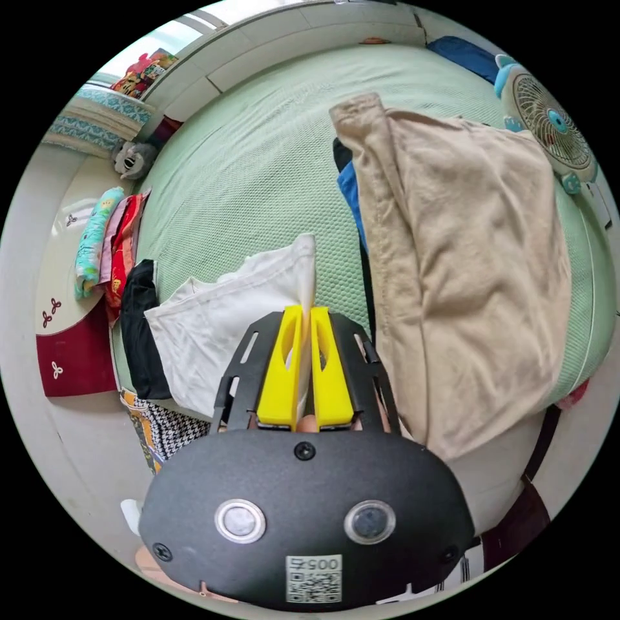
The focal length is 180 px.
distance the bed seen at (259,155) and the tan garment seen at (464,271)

Roughly 46.7 centimeters in a straight line.

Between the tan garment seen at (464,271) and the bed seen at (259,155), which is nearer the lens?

The tan garment, I think.

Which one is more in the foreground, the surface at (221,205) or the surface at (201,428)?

Should be the surface at (221,205).

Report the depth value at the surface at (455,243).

Somewhere near 10.6 centimeters.

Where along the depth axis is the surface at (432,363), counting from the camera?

About 12.2 centimeters from the camera.

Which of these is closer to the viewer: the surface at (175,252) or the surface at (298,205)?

It looks like the surface at (298,205) is nearer.

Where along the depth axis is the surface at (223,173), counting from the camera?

The depth is 35.8 centimeters.

